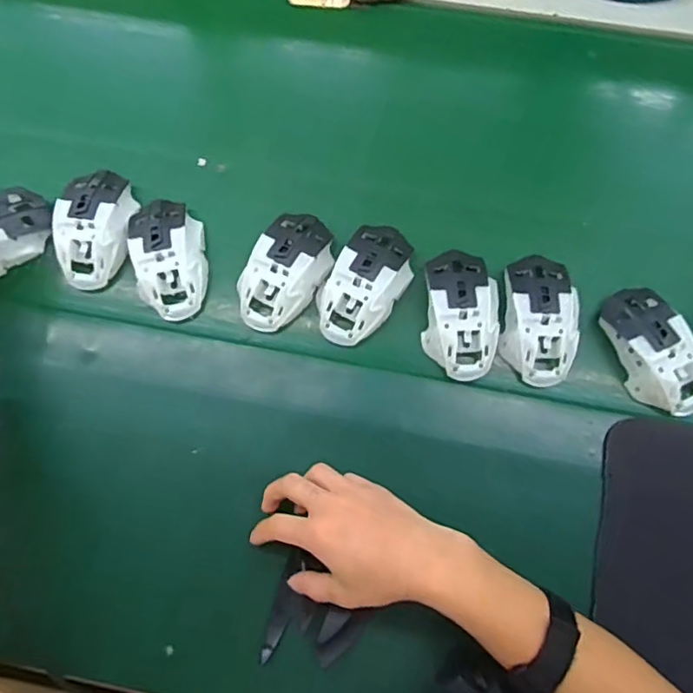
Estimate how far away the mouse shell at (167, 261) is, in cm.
53.0
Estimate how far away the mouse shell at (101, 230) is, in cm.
54.1
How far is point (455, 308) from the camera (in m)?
0.491
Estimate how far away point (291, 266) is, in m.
0.507
